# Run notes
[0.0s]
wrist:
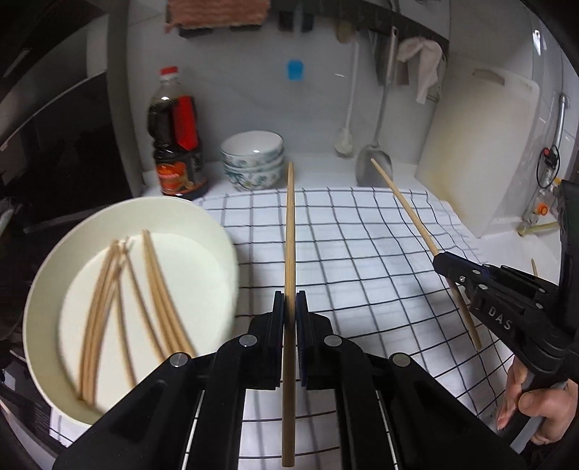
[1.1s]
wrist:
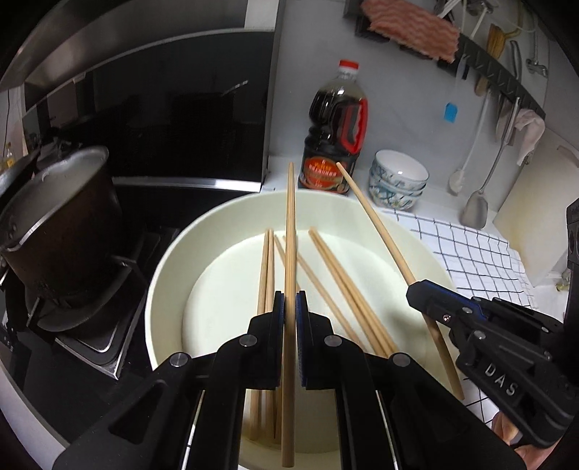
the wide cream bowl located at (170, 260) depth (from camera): 176 mm
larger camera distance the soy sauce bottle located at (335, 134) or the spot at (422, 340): The soy sauce bottle located at (335, 134)
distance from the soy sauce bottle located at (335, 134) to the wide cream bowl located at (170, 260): 303 mm
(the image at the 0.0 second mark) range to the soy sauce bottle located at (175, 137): 318 mm
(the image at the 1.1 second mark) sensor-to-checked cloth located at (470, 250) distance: 361 mm
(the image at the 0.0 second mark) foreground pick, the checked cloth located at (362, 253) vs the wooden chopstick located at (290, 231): The wooden chopstick
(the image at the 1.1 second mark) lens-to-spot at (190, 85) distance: 275 mm
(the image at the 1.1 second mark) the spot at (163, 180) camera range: 404 mm
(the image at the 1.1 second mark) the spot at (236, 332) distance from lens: 190 mm
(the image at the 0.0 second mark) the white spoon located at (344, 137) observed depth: 452 mm
